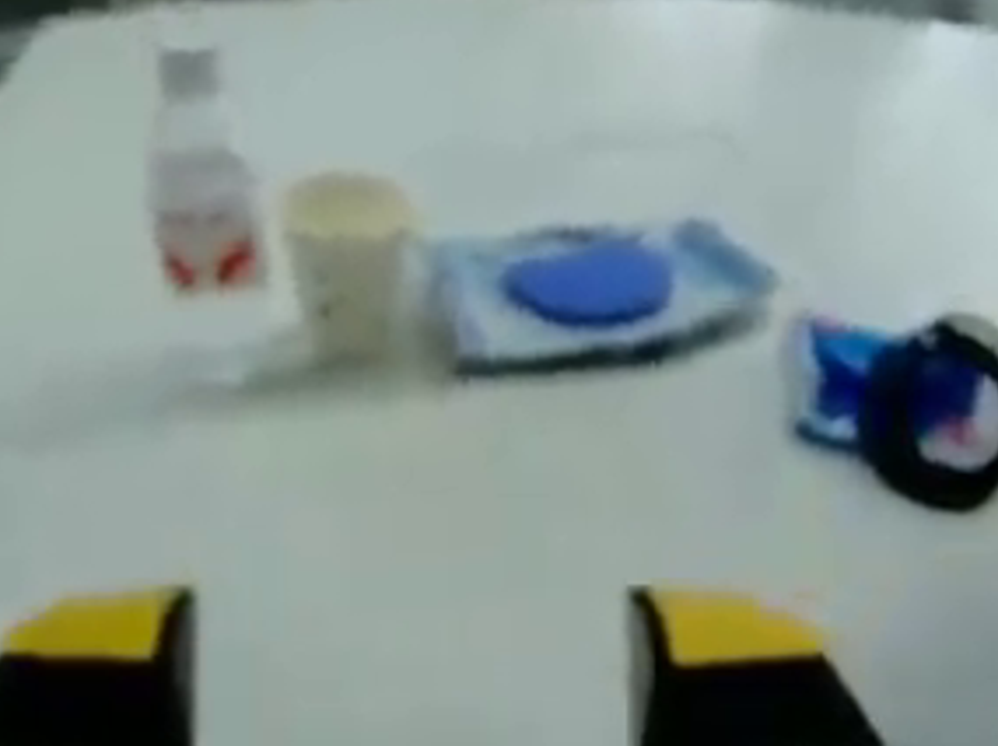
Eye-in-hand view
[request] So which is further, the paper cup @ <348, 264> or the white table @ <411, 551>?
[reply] The paper cup is further away.
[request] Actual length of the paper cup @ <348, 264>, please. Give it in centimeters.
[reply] Around 9.8 cm, longest side.
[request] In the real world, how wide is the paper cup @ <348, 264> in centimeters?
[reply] Just about 5.3 cm.
